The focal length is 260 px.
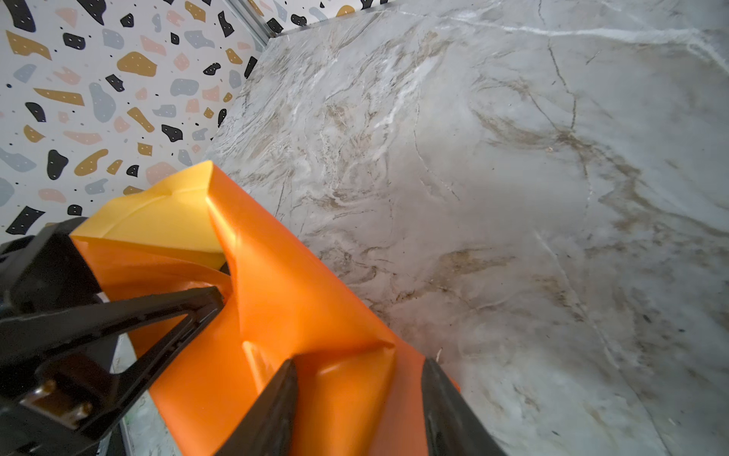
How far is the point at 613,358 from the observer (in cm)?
14.8

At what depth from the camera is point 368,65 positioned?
1.230 ft

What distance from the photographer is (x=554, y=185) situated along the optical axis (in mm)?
195

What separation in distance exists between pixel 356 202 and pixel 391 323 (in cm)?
13.0

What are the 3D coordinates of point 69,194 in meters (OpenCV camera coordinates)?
(-0.565, -0.058, 0.498)

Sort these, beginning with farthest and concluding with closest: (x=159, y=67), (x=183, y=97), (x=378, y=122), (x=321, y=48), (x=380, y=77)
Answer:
(x=183, y=97), (x=159, y=67), (x=321, y=48), (x=380, y=77), (x=378, y=122)

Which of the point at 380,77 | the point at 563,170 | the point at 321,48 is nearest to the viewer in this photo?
the point at 563,170

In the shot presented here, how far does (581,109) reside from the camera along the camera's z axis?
0.672 feet

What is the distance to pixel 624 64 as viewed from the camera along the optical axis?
20.1 cm

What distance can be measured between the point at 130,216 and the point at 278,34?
0.663 meters

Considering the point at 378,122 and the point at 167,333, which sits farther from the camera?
the point at 378,122

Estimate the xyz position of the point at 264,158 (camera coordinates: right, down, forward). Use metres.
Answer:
(-0.161, -0.107, 0.434)

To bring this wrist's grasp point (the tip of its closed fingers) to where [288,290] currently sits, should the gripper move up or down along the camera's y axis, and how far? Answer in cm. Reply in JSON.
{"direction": "up", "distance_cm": 2.6}

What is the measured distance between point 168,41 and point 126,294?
629 mm

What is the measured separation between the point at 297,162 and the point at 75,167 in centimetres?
47.3

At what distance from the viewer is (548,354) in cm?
16.3

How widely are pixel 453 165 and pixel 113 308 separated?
256 mm

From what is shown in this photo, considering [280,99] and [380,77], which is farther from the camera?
[280,99]

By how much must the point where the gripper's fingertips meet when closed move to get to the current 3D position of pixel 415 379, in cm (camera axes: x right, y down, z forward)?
(2.1, 0.5, 0.5)

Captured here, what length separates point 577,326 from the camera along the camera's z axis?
0.528ft

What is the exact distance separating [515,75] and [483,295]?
200mm

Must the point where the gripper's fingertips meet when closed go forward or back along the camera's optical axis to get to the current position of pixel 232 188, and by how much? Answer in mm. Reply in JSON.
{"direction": "forward", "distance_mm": 31}

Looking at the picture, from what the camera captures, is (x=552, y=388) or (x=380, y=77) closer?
(x=552, y=388)

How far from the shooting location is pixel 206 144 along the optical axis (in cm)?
64.0

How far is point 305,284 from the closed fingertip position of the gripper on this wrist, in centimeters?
3.7

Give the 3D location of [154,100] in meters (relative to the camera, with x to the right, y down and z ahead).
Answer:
(-0.441, -0.253, 0.550)

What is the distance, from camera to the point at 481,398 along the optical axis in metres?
0.173
